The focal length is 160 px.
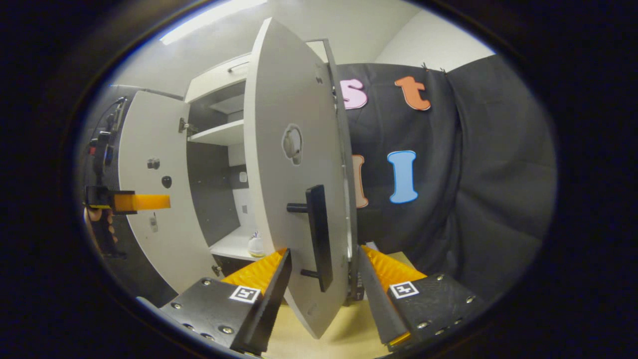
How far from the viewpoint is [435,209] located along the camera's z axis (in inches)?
28.53

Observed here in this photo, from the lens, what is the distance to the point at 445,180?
0.68 m

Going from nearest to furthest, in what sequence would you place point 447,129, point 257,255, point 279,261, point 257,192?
point 279,261, point 257,192, point 257,255, point 447,129

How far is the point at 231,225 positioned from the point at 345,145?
0.65 meters

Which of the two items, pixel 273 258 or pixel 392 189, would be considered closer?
pixel 273 258

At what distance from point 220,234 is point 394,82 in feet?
4.15

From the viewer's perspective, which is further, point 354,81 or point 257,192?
point 354,81

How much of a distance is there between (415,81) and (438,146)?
473 mm

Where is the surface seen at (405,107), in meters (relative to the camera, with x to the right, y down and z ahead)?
(0.470, -0.474, 0.697)

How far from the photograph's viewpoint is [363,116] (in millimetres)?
775

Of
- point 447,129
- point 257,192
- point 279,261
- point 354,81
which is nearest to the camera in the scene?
point 279,261

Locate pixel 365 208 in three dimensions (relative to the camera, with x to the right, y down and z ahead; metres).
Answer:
(0.247, 0.153, 0.840)

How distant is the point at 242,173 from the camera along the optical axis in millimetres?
696

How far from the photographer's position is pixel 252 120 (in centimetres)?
13.1

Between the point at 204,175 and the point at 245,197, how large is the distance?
9.81 inches

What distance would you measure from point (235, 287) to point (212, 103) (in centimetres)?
69.6

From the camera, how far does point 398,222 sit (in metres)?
0.80

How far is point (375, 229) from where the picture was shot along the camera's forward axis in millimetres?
840

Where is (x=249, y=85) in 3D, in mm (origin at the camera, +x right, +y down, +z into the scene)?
(-73, -116, 126)

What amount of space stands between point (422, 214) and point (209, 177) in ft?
3.51

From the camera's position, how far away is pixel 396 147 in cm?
75.1

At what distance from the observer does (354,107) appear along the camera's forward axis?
2.566ft

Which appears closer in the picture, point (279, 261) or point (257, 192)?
point (279, 261)
